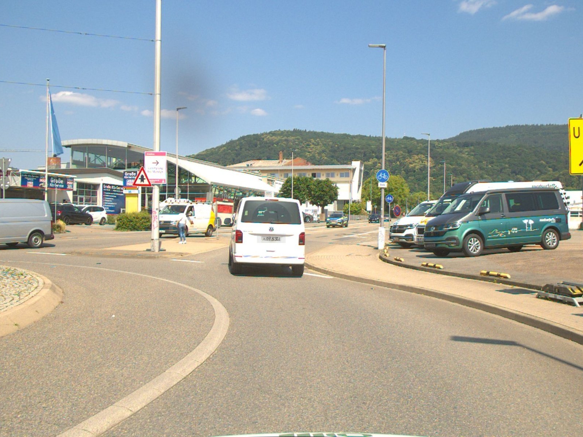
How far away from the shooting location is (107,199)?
5946cm

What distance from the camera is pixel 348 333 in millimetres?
7683

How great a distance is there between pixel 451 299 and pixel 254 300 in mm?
3913

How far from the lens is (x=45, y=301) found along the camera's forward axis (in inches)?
333

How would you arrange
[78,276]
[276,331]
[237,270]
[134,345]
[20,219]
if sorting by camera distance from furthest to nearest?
[20,219]
[237,270]
[78,276]
[276,331]
[134,345]

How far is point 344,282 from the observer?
46.1 ft

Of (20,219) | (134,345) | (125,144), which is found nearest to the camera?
(134,345)

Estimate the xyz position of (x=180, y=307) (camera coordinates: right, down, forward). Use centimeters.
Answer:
(-170, 130, 905)

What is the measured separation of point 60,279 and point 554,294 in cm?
961

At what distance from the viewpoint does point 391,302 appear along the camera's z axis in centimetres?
1071

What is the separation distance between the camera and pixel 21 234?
2392cm

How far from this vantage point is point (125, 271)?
1501 centimetres

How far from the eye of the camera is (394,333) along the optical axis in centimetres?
780

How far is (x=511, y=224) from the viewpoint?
59.9 feet

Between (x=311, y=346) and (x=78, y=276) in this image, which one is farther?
(x=78, y=276)

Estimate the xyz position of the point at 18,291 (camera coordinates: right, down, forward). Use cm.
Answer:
(-420, 106, 906)

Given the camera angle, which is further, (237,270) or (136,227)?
(136,227)

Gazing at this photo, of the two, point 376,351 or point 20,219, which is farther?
point 20,219

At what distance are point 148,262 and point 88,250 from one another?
5.61 m

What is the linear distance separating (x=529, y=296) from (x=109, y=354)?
7824mm

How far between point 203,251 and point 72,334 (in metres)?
18.2

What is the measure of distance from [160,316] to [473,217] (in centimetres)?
1229

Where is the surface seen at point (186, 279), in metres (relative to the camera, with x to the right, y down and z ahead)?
(-2.41, 1.34, 13.50)
